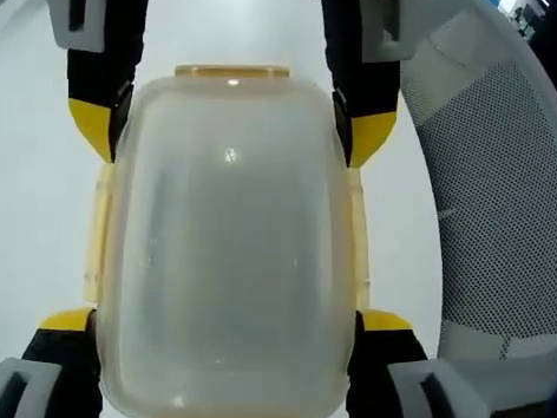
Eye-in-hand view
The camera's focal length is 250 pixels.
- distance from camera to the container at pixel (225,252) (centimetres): 14.1
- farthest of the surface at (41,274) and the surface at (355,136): surface at (41,274)
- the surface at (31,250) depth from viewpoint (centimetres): 13.0
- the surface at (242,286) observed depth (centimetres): 13.9
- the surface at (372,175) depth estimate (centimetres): 20.0
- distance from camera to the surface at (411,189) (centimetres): 20.4
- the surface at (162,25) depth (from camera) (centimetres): 21.7
